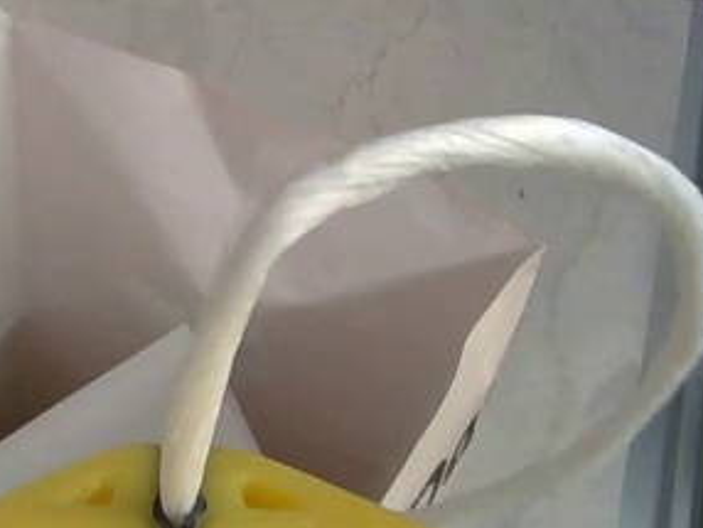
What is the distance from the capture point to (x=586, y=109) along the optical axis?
58.9 cm

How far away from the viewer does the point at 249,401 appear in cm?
23.6

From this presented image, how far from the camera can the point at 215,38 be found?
544 mm

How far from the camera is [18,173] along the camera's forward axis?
22.6 cm

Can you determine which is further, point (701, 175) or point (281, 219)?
point (701, 175)

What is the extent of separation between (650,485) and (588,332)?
2.90 inches

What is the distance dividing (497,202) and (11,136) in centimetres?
35.2

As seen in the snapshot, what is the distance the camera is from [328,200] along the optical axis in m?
0.071

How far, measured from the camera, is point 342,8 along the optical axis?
584 millimetres

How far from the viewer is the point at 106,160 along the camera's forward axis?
20.5 cm

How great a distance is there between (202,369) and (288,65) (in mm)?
489

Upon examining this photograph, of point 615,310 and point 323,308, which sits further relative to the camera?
point 615,310

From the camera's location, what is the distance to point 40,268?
25.4cm

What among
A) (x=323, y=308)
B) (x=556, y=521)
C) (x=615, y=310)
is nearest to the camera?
(x=323, y=308)

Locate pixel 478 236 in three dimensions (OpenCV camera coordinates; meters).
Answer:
(0.021, -0.005, 0.170)

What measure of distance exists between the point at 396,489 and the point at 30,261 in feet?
0.469

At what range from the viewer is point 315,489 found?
0.275ft

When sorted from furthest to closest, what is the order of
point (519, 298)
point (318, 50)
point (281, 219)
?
point (318, 50)
point (519, 298)
point (281, 219)

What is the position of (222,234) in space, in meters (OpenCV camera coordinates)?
(-0.027, -0.006, 0.204)

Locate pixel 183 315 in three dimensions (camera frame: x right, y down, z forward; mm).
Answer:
(-40, 12, 232)

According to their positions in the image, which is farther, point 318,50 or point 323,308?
point 318,50

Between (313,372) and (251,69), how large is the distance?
1.156 feet

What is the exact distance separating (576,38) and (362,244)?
1.573ft
